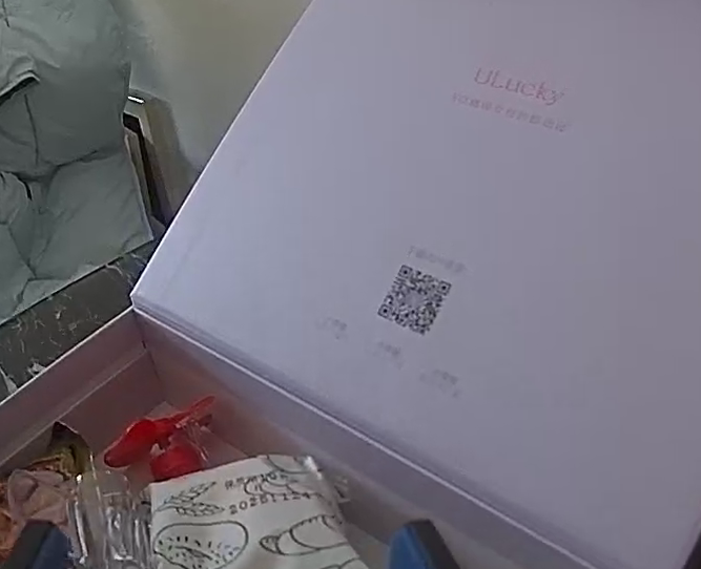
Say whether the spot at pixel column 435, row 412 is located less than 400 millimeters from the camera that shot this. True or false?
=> True.
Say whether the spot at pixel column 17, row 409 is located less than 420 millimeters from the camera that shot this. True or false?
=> True.
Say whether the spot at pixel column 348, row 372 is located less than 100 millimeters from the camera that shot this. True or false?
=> False.
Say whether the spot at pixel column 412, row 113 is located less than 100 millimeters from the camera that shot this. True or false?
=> False.
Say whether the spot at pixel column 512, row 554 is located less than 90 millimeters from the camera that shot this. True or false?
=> False.
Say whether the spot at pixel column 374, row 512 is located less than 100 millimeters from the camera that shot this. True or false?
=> False.
